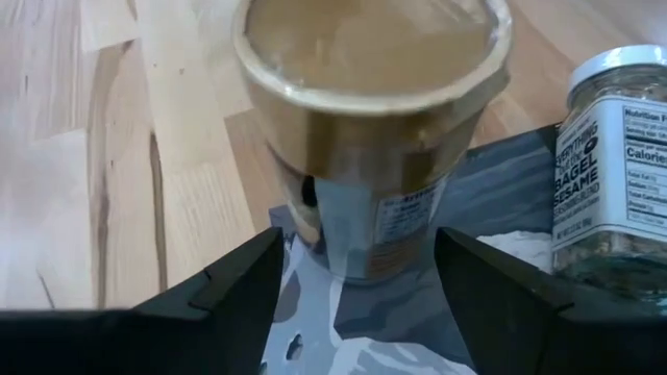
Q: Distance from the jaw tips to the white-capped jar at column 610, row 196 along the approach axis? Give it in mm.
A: ~23 millimetres.
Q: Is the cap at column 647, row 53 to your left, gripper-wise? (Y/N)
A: N.
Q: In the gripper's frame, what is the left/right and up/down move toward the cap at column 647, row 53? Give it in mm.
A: 133 millimetres to the right, 59 millimetres up.
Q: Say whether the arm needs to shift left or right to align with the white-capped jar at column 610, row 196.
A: Right.
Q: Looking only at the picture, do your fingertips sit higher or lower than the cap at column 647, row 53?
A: Lower.
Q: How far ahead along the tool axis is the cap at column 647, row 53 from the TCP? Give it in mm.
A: ~69 millimetres.
